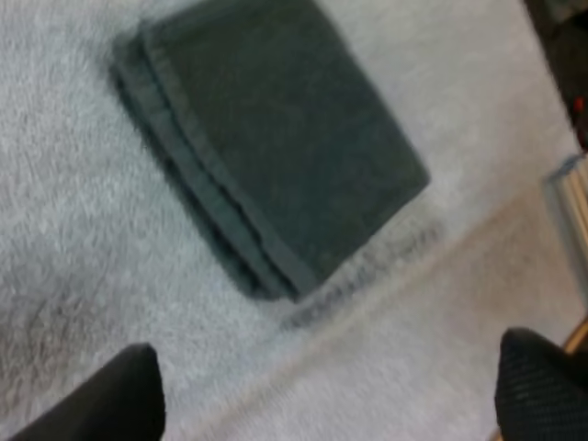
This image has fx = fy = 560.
The camera sees the spot at (x=163, y=145) at a depth of twenty-four centimetres.
The camera sees the spot at (x=534, y=367) at a depth of eight centimetres.
The camera sees the spot at (x=132, y=46) at a depth of twenty-four centimetres.
